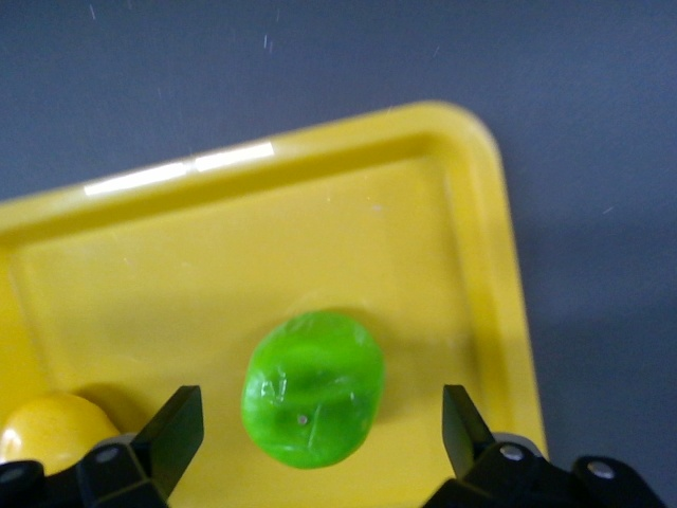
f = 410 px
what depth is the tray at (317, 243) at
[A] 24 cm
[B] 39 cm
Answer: [A] 24 cm
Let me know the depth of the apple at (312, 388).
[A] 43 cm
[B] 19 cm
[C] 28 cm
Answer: [B] 19 cm
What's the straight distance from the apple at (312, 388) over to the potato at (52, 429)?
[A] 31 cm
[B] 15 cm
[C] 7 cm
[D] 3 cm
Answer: [B] 15 cm
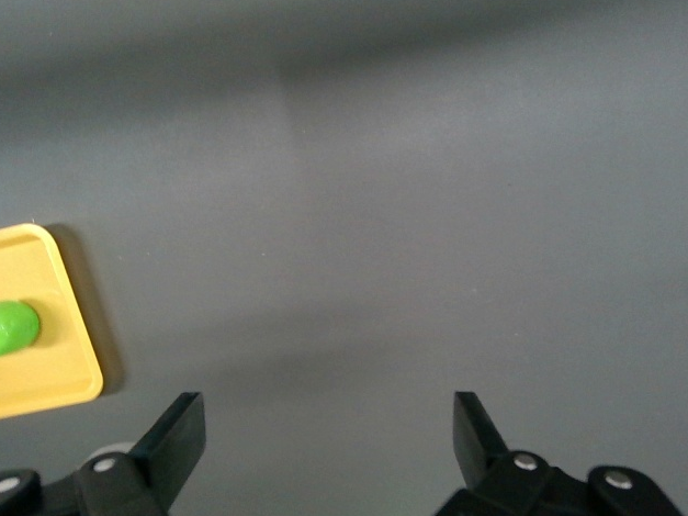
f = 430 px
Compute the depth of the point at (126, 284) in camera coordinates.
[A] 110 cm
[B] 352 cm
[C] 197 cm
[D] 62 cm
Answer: [D] 62 cm
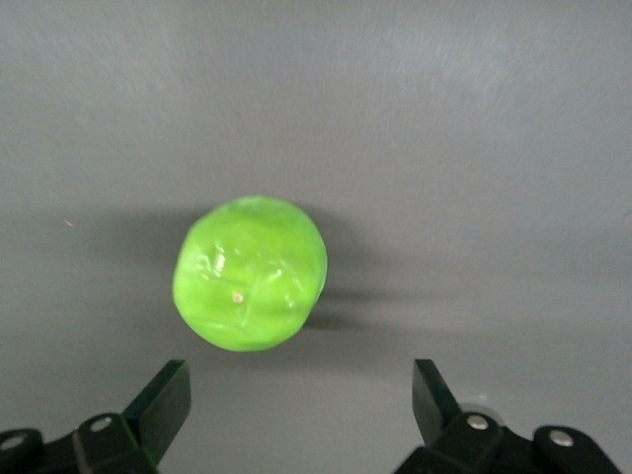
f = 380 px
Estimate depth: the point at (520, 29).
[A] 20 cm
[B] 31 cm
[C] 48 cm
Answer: [A] 20 cm
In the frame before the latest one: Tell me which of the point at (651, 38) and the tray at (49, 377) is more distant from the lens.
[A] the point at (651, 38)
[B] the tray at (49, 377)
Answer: [B] the tray at (49, 377)
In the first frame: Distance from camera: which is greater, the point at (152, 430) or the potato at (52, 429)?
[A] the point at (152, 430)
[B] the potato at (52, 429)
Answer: [B] the potato at (52, 429)
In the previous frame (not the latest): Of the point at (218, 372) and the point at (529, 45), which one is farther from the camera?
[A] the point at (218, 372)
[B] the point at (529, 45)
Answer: [A] the point at (218, 372)
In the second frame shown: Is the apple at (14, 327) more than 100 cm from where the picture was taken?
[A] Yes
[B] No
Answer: [B] No
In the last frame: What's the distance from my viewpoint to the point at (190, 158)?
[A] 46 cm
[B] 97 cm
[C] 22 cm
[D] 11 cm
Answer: [C] 22 cm
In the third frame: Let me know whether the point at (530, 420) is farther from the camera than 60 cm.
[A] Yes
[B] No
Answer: [B] No
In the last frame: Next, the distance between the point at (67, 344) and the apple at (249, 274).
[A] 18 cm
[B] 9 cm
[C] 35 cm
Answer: [A] 18 cm
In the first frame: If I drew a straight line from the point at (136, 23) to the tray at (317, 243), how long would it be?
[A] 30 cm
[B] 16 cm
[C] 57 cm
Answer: [B] 16 cm
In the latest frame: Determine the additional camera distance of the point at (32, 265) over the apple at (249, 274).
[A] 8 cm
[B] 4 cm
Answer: [A] 8 cm
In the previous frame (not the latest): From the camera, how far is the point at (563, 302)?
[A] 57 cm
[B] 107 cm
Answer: [A] 57 cm
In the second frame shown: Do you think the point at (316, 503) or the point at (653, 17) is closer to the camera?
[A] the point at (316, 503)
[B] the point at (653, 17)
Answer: [B] the point at (653, 17)
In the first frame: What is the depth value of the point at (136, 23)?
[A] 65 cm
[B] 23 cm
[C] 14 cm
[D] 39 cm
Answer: [B] 23 cm
